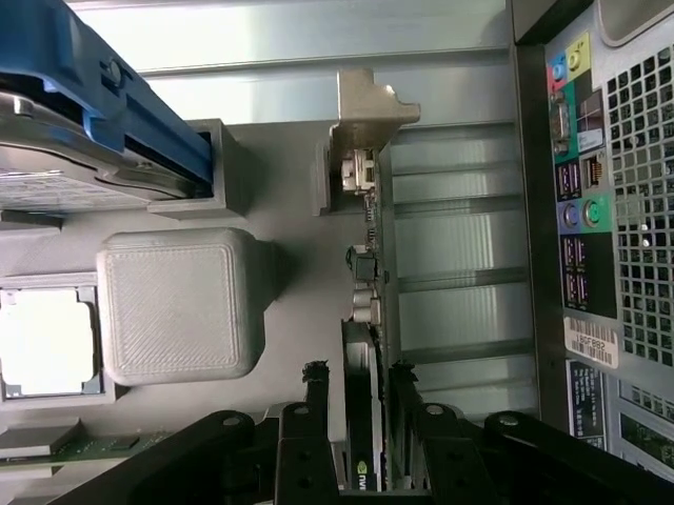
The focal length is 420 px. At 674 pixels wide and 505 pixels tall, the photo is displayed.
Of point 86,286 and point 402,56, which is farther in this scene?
point 402,56

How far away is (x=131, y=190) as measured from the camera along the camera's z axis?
0.144 m

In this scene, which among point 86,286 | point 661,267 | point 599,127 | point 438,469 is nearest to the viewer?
point 438,469

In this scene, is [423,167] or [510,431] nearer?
[510,431]

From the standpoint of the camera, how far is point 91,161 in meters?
0.102

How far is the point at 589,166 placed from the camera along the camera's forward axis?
181 millimetres

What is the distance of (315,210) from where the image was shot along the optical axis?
0.692ft

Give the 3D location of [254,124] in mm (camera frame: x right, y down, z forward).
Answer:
(-42, -68, 213)

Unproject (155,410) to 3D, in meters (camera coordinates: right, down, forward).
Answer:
(-0.094, 0.080, 0.215)

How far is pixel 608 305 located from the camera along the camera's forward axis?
17.7 cm

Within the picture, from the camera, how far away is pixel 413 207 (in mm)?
222

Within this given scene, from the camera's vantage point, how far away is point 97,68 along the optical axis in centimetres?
8.0

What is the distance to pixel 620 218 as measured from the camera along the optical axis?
0.541 feet

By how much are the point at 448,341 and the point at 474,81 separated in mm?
140

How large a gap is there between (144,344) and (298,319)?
0.472 feet

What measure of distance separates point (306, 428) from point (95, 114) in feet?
0.267

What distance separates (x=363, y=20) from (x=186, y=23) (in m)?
0.094

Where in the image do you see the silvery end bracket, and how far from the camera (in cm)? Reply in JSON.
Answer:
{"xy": [365, 117], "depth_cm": 9.7}
